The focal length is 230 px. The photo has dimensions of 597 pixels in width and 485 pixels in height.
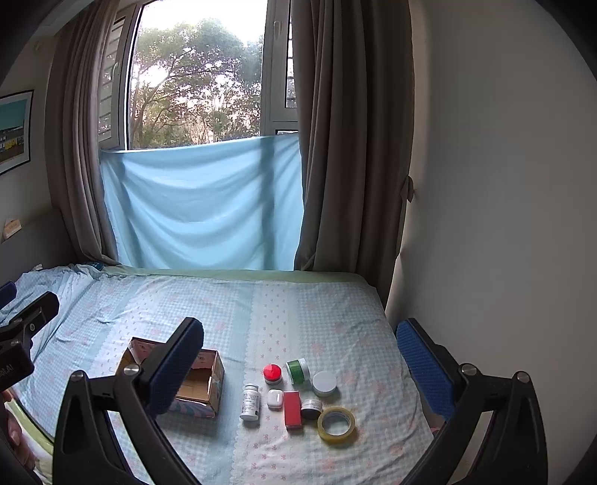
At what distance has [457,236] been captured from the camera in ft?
1.94

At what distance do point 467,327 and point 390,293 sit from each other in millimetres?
568

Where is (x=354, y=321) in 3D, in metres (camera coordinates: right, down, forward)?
(0.202, 0.238, 0.795)

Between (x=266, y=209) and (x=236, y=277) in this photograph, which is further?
(x=266, y=209)

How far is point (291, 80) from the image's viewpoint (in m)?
0.85

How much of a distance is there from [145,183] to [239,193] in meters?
0.57

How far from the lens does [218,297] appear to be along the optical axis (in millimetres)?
884

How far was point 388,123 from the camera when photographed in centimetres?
75.9

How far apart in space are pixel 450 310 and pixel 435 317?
8.8cm

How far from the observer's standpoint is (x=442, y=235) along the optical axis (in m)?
0.67

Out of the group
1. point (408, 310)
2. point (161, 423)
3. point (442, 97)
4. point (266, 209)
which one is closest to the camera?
point (161, 423)

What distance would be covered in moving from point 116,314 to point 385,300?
1.27m

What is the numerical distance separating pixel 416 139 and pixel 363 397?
3.146 ft

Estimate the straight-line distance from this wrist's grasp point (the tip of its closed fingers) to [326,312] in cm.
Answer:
73.5

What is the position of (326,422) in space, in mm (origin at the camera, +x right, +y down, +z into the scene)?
(71, 428, 468)

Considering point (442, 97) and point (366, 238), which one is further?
point (366, 238)

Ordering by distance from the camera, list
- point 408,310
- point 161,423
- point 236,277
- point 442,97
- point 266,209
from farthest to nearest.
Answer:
point 266,209 > point 236,277 > point 408,310 > point 442,97 > point 161,423

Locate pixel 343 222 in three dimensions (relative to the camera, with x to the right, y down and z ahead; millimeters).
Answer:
(191, -143, 968)

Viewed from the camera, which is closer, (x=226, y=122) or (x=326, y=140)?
(x=326, y=140)

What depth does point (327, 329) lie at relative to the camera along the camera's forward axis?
29.89 inches

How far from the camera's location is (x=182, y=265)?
1273 mm

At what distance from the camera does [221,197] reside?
109.5 cm

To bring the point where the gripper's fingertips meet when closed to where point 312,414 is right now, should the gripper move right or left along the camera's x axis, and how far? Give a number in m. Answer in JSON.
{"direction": "right", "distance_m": 0.032}

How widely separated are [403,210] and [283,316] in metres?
0.65

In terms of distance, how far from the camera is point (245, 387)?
53.6 centimetres

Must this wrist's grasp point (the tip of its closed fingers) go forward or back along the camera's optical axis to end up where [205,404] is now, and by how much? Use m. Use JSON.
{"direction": "forward", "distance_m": 0.300}

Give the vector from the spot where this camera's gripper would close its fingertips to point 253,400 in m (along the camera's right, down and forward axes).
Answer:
(-0.118, 0.336, 0.365)
